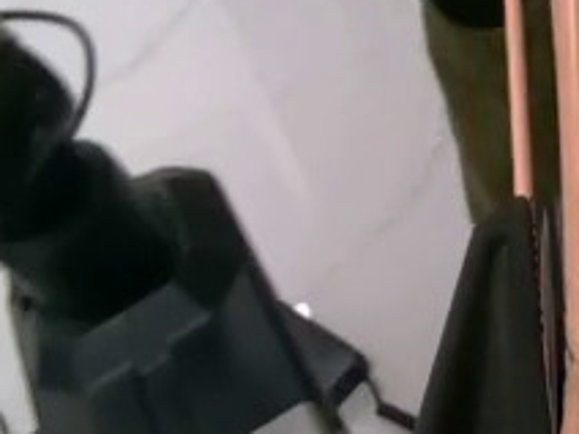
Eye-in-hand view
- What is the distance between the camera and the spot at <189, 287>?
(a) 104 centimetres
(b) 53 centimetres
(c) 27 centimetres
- b
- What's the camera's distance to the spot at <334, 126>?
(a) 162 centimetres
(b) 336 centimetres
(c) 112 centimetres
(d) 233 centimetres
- a
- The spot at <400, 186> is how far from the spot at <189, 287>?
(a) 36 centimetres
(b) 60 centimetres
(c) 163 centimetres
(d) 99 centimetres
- d
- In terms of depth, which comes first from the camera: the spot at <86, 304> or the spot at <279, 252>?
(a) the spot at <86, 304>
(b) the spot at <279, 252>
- a
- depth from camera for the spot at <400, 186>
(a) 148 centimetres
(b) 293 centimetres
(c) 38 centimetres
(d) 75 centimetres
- a
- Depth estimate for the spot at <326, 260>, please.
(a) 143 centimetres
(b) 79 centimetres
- a
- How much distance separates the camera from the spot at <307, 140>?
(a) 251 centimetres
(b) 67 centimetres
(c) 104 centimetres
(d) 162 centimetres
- d
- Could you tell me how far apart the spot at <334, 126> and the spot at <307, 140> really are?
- 5 centimetres.
